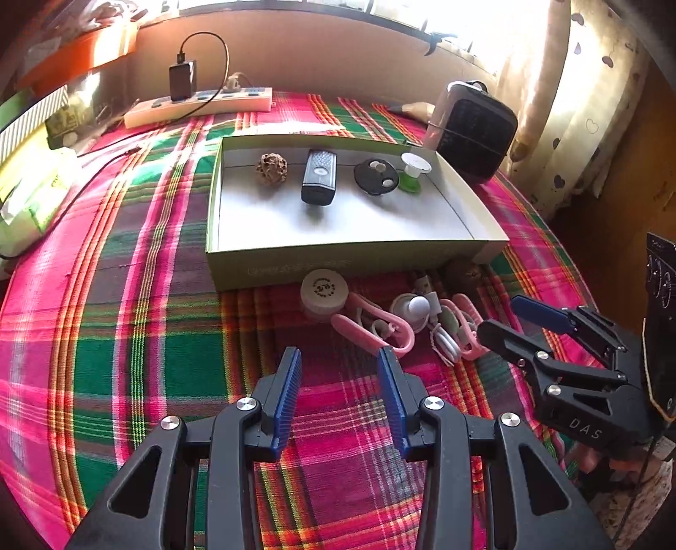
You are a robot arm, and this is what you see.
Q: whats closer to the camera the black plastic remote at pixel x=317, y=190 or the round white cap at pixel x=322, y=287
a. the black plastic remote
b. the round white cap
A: b
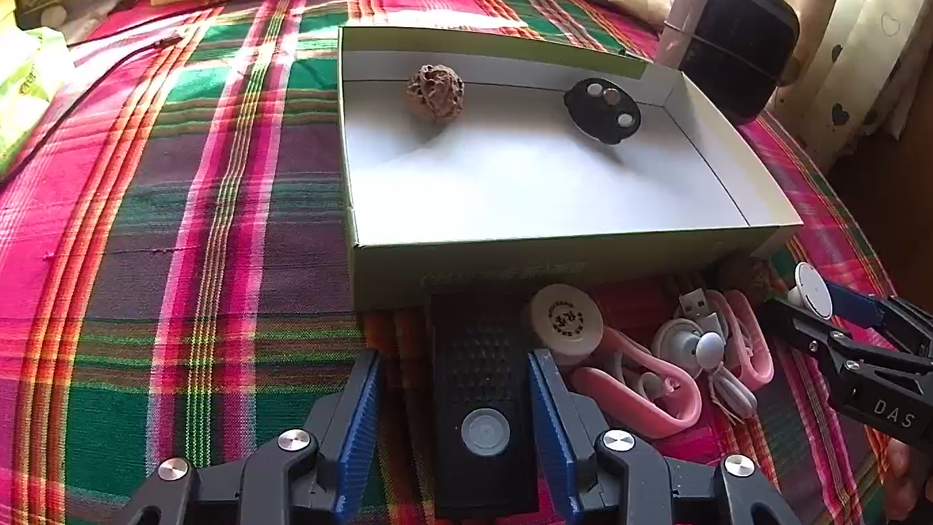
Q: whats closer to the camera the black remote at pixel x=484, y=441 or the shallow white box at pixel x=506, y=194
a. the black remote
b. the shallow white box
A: a
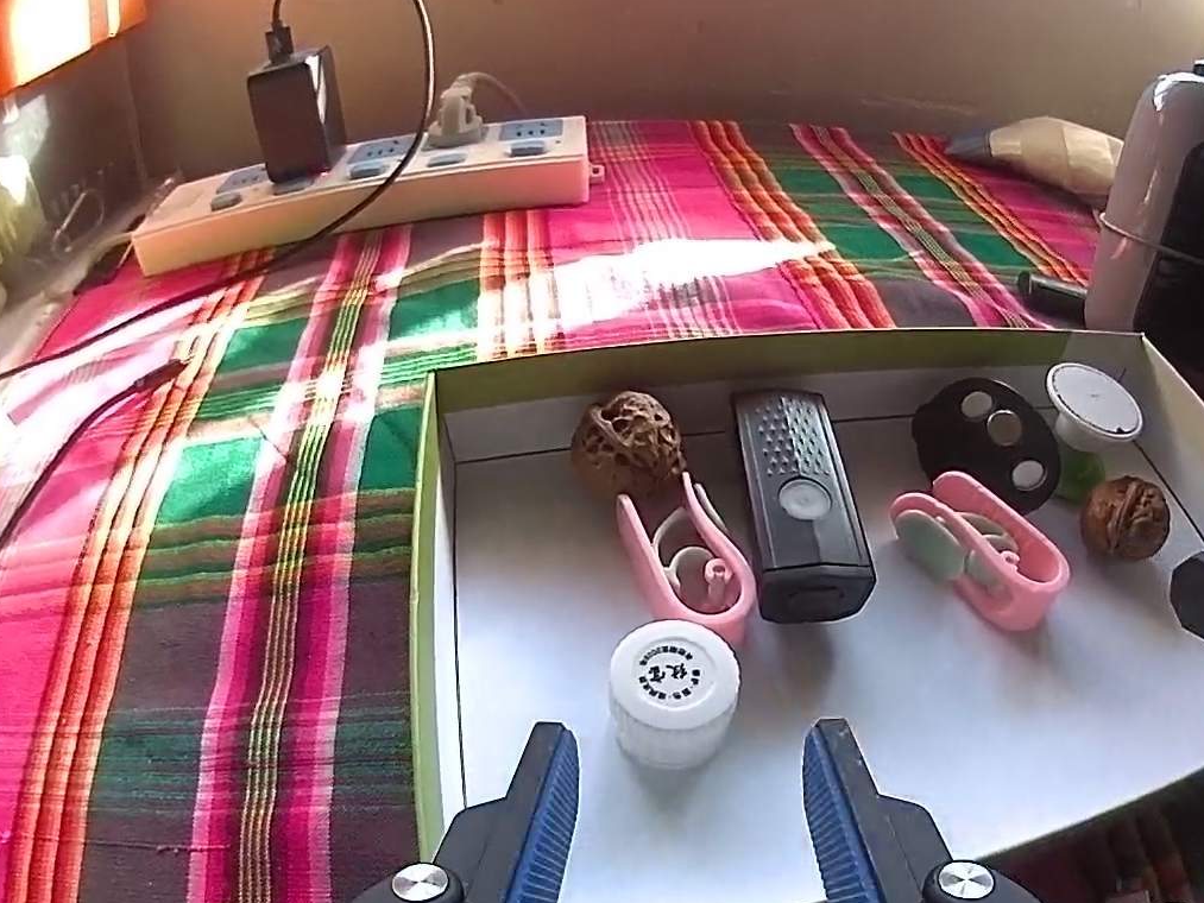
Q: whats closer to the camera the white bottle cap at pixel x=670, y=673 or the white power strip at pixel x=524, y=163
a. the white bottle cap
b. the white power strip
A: a
